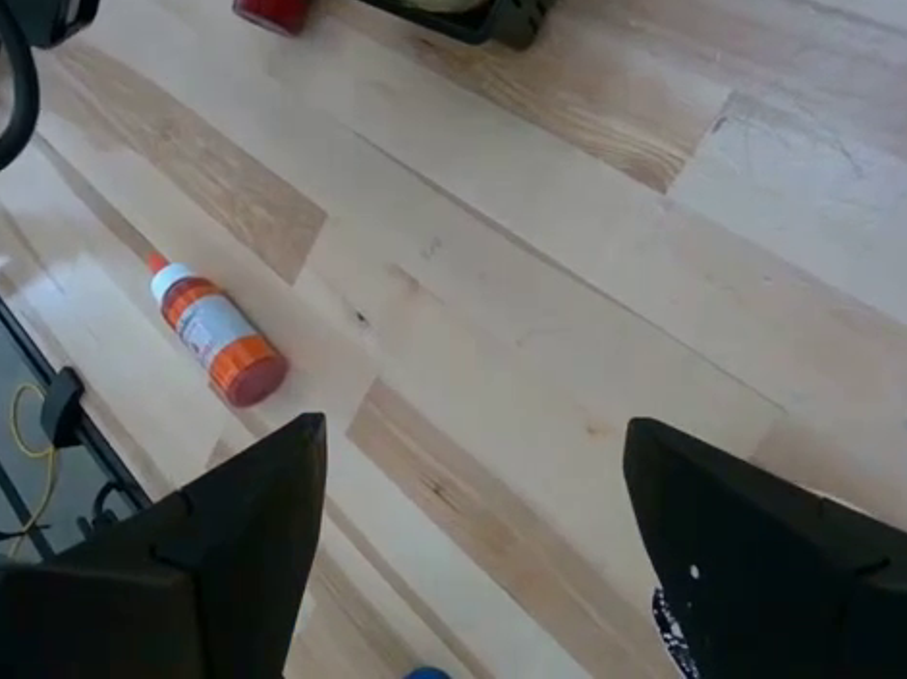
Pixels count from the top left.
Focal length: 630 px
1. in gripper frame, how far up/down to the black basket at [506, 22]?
Up 8.5 centimetres
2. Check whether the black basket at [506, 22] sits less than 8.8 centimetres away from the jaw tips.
No
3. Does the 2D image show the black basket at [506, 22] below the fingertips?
No
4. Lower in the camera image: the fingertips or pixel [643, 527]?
Pixel [643, 527]
